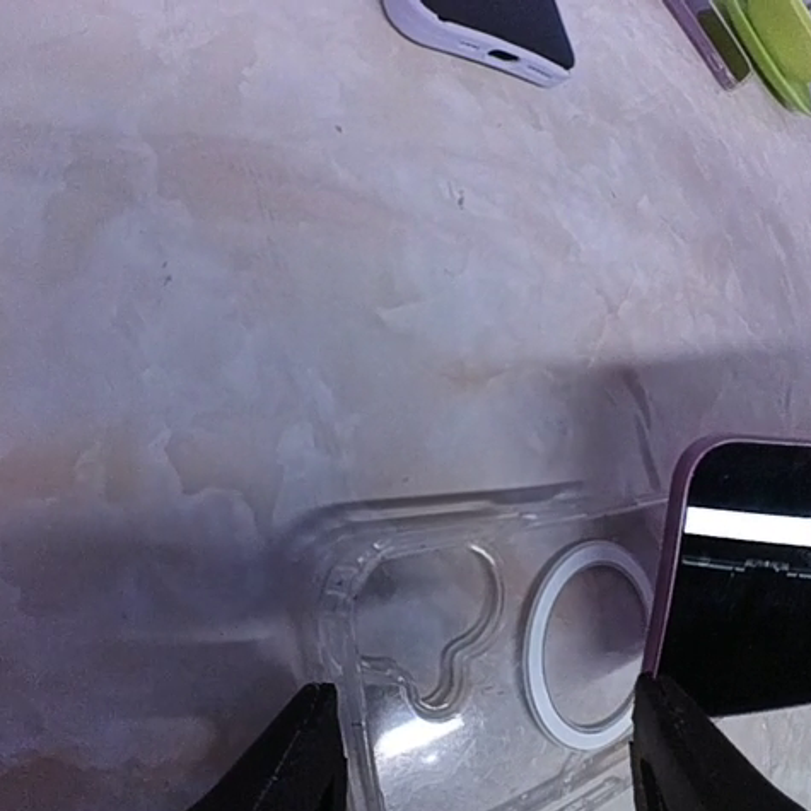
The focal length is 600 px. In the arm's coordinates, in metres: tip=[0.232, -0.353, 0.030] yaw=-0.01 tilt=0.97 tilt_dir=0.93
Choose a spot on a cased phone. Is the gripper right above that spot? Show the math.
Cased phone: pixel (518, 38)
Where the gripper would land: (409, 690)
Offset right in the picture ~ 0.026 m
Offset up in the picture ~ 0.180 m
Picture right, in the arm's axes = (cos(yaw), sin(yaw)) = (cos(-0.01), sin(-0.01)) = (1.000, -0.010)
Picture up, in the arm's axes = (-sin(yaw), cos(yaw)) = (0.010, 1.000)
Move = offset right * picture right + offset up * picture up = 0.026 * (1.000, -0.010) + 0.180 * (0.010, 1.000) = (0.028, 0.180) m
Goal = tip + move = (0.232, -0.353) + (0.028, 0.180) = (0.260, -0.173) m
Distance to move = sqrt(0.028**2 + 0.180**2) = 0.182 m
Lined up (within 0.02 m)? 0.182 >= 0.02, so no
